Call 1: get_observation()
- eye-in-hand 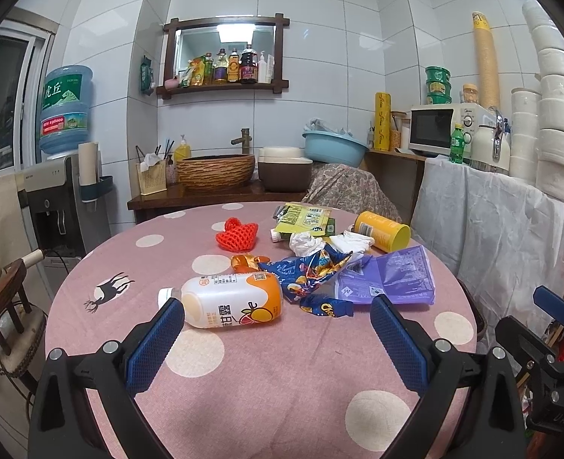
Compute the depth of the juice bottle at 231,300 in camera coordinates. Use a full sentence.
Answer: Along the camera's viewing axis, the juice bottle at 231,300 is 9.1 inches out.
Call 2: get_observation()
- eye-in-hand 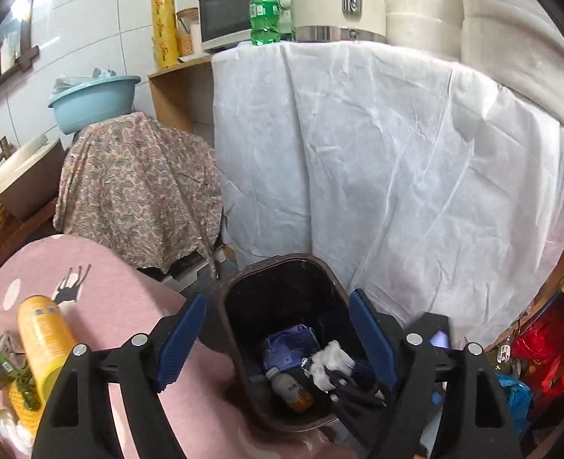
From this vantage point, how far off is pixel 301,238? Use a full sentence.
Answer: The camera sees pixel 301,238 at a depth of 19.7 inches.
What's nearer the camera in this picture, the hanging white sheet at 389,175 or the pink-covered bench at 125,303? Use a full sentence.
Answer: Of the hanging white sheet at 389,175 and the pink-covered bench at 125,303, the shallower in depth is the pink-covered bench.
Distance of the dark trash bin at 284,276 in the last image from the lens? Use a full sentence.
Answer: The estimated depth of the dark trash bin at 284,276 in the last image from the camera is 18.0 inches.
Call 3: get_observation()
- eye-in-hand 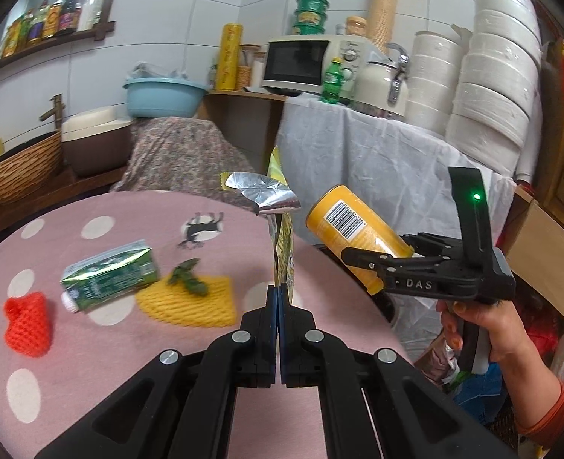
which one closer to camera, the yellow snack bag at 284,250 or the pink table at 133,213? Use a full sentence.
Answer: Out of the yellow snack bag at 284,250 and the pink table at 133,213, closest to the camera is the yellow snack bag.
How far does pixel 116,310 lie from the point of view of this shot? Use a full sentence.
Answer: Pixel 116,310 appears at a camera distance of 8.1 inches.
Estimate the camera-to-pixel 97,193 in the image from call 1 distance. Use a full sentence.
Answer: In camera coordinates, pixel 97,193 in the image from call 1 has a depth of 26.8 inches.
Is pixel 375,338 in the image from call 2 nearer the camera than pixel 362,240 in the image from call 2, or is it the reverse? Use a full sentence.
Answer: Comparing pixel 375,338 in the image from call 2 with pixel 362,240 in the image from call 2, the nearer to the camera is pixel 375,338 in the image from call 2.
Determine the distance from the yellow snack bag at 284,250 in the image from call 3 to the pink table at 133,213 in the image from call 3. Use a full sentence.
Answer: The actual distance between the yellow snack bag at 284,250 in the image from call 3 and the pink table at 133,213 in the image from call 3 is close to 14.3 inches.
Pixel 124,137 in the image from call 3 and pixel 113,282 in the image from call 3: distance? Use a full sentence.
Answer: Taking depth into account, pixel 124,137 in the image from call 3 and pixel 113,282 in the image from call 3 are 20.8 inches apart.
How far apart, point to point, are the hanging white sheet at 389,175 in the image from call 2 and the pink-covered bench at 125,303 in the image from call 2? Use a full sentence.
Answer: The real-world distance between the hanging white sheet at 389,175 in the image from call 2 and the pink-covered bench at 125,303 in the image from call 2 is approximately 13.7 inches.
